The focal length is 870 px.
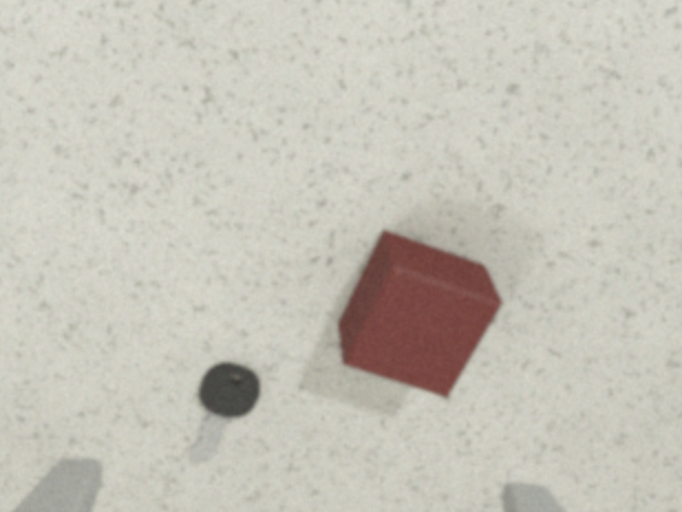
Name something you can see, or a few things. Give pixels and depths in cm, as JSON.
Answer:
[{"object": "block", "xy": [418, 314], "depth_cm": 24.7}, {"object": "key", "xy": [224, 404], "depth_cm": 28.4}]

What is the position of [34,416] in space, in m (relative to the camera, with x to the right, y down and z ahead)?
(-0.104, 0.054, 0.285)

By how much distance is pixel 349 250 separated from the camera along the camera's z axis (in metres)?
0.265

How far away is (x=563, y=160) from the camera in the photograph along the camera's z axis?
25.7 cm

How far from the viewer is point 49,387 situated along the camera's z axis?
0.280 m

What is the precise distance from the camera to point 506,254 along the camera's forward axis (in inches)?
10.63

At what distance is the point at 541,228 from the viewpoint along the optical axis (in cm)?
26.7

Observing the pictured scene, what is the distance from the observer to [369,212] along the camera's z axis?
26.0 cm

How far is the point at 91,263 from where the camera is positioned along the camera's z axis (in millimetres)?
261

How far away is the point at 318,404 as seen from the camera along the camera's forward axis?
29.1cm
